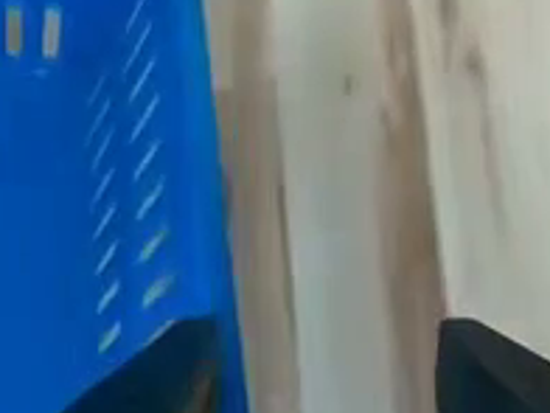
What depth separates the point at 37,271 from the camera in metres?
0.20

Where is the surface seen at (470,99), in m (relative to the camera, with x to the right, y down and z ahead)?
(0.056, -0.031, 0.264)

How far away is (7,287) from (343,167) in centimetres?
11.3

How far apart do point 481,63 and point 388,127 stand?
3.3 cm

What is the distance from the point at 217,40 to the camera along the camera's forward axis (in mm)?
300

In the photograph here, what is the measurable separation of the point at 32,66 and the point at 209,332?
134 millimetres

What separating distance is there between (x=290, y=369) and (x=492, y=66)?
0.11 metres

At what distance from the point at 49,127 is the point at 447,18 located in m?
0.13

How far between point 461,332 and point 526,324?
153mm

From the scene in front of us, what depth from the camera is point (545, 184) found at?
25.1cm

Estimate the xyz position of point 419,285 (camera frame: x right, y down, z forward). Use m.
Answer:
(0.041, 0.022, 0.258)

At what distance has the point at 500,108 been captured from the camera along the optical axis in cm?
26.0

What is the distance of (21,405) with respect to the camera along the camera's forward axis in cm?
19.0

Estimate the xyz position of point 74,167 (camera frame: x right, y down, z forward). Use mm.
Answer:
(-47, -9, 210)

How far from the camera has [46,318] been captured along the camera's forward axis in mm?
197

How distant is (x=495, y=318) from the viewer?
24.8cm

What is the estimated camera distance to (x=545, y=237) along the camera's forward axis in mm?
248

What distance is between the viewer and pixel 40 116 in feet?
0.70
